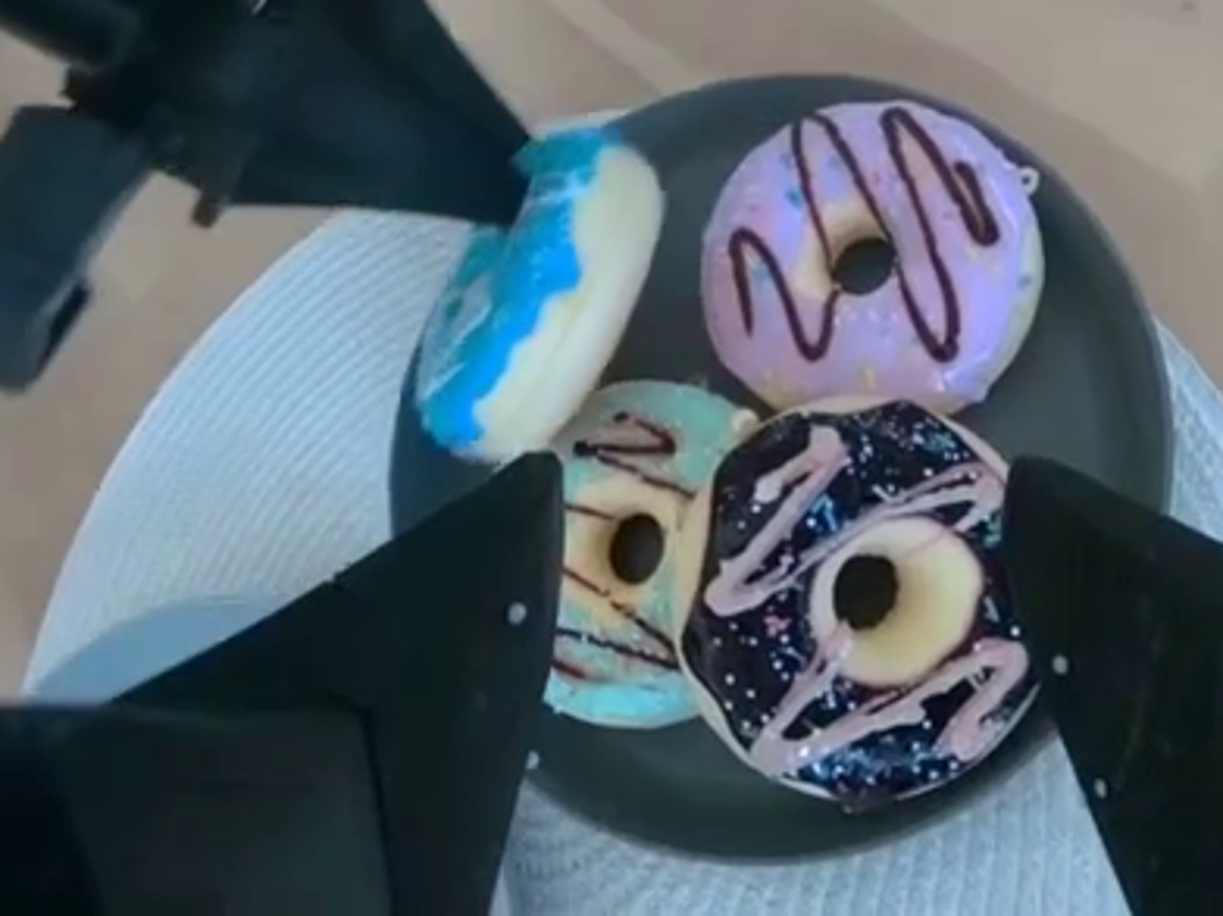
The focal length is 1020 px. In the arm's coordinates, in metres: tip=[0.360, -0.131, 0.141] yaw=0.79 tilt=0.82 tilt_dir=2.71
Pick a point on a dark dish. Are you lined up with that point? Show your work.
Dark dish: at (1115, 417)
Going straight down, the gripper lands at: (944, 650)
Gap right in the picture ≈ 0.040 m
Gap up in the picture ≈ 0.054 m
Picture right, in the arm's axes = (cos(yaw), sin(yaw)) = (cos(0.79), sin(0.79)) = (0.704, 0.710)
Picture up, in the arm's axes = (-sin(yaw), cos(yaw)) = (-0.710, 0.704)
Move = gap right × picture right + gap up × picture up = 0.040 × (0.704, 0.710) + 0.054 × (-0.710, 0.704) = (-0.010, 0.066) m
Target = tip + move = (0.360, -0.131) + (-0.010, 0.066) = (0.350, -0.065) m
Distance to move = √((-0.010)² + 0.066²) = 0.067 m
Lined up (within 0.02 m)? 0.067 ≥ 0.02, so no
